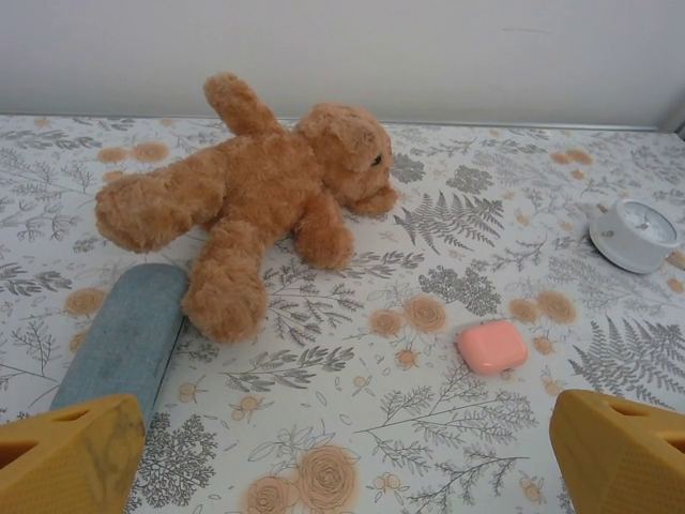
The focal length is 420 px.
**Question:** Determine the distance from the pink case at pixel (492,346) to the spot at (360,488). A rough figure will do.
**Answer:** 16 centimetres

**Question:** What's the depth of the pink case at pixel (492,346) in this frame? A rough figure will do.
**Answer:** 37 centimetres

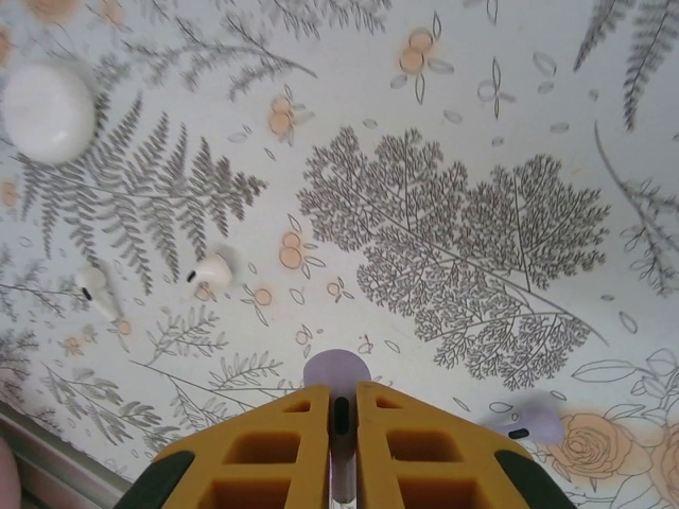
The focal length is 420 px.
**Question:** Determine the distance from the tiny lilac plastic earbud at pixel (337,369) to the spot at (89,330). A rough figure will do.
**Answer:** 20 centimetres

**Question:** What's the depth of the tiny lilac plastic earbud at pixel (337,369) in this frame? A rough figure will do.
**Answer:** 10 centimetres

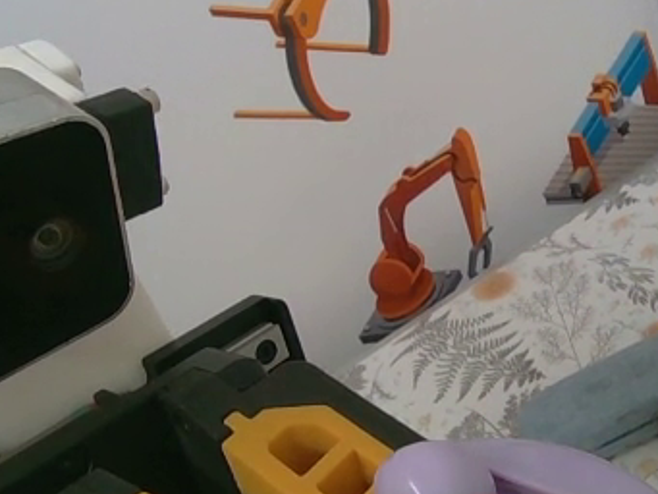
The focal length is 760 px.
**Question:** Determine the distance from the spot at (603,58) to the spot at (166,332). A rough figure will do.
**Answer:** 71 centimetres

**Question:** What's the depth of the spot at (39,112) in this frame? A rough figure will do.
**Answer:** 12 centimetres

